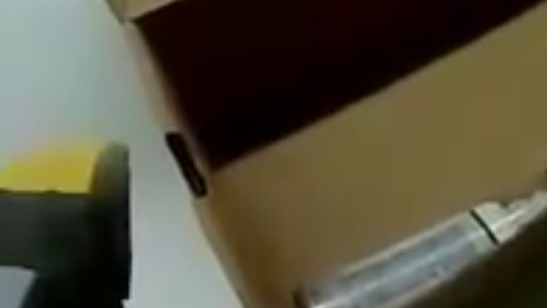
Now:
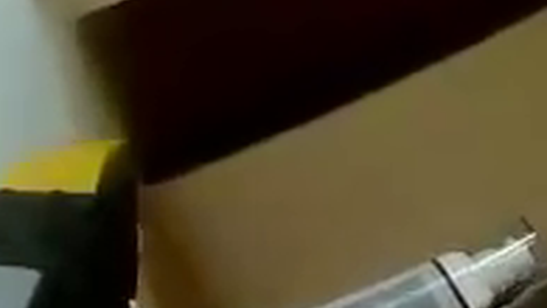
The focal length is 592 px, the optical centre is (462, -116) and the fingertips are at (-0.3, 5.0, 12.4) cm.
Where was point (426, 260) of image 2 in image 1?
[465, 210]
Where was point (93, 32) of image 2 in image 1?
[149, 33]
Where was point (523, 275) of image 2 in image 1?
[546, 212]
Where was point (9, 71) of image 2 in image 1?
[70, 83]
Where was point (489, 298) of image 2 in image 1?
[516, 231]
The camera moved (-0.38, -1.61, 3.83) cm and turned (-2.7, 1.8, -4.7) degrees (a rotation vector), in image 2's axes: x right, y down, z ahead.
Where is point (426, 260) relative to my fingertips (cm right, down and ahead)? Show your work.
Match in image 1: (465, 210)
Lens distortion: too large to triangulate
Depth ≈ 20.7 cm
Right of the camera ≈ -1.5 cm
Down from the camera ≈ 15.4 cm
From the fingertips = (right, down, depth) − fingertips = (-1.5, 15.4, 20.7) − (-0.3, 5.0, 12.4) = (-1.2, 10.4, 8.3) cm
Would closing now pinch that exact spot? no
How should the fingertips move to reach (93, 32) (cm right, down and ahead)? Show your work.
Match in image 1: (149, 33)
Lens distortion: too large to triangulate
Depth ≈ 18.2 cm
Right of the camera ≈ -13.5 cm
Down from the camera ≈ 5.4 cm
From the fingertips = (right, down, depth) − fingertips = (-13.5, 5.4, 18.2) − (-0.3, 5.0, 12.4) = (-13.2, 0.4, 5.8) cm
Would closing now pinch that exact spot? no
